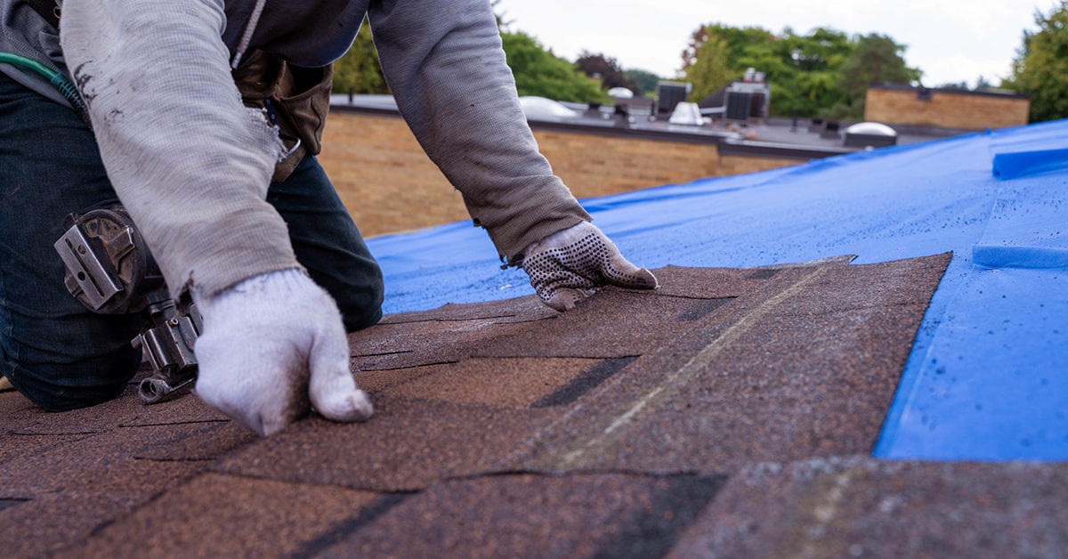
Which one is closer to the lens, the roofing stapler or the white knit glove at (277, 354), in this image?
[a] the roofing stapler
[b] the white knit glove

[b]

